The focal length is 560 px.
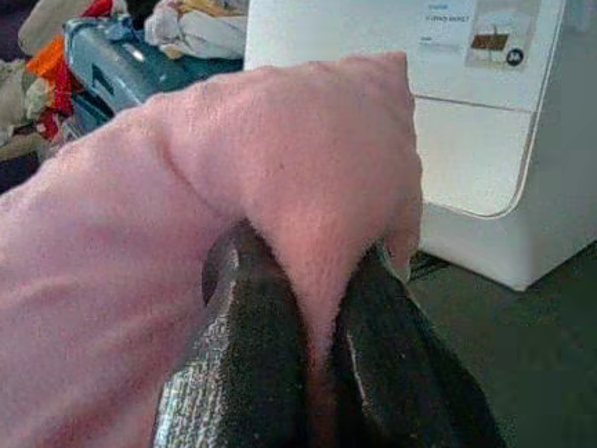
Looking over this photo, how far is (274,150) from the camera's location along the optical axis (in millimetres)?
92

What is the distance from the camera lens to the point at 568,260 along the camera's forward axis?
514mm

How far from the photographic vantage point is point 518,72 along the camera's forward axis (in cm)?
38.4

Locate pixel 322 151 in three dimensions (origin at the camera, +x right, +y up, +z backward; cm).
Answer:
(0.4, 1.1, -8.9)

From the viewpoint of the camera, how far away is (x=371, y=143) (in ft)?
0.317

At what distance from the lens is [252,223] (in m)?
0.090

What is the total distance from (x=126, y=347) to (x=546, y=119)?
14.02 inches

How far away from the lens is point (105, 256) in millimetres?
108

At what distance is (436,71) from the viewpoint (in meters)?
0.429

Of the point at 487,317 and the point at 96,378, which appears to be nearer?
the point at 96,378

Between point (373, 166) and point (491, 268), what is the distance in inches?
16.60

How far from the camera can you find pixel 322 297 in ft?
0.238

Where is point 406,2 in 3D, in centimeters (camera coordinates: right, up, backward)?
(8.5, 17.6, -45.0)

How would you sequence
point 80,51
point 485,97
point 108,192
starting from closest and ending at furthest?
point 108,192
point 485,97
point 80,51

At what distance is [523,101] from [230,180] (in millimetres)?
332

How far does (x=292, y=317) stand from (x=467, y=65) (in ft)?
1.254

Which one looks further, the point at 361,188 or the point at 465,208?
the point at 465,208

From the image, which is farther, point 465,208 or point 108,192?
point 465,208

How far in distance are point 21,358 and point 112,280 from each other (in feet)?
0.069

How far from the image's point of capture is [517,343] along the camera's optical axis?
1.472 feet

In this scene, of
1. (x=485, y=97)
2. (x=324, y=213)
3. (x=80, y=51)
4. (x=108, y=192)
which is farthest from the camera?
(x=80, y=51)

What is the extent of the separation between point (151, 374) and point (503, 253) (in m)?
0.415

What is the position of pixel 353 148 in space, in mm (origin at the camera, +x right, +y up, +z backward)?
(9, 12, -92)
